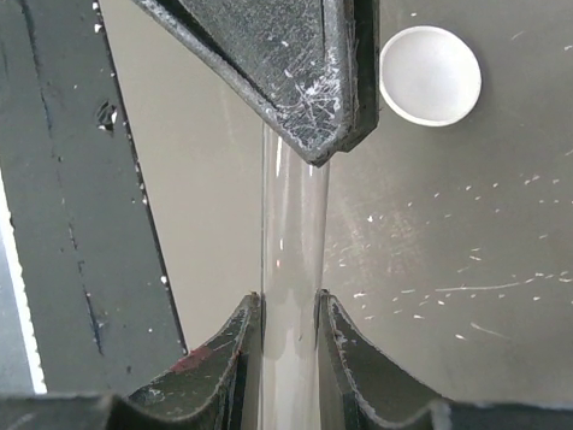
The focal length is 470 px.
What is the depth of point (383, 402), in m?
0.07
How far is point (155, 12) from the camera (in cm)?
9.5
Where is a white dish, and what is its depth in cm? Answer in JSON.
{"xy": [431, 75], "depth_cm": 23.8}
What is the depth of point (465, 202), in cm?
23.7
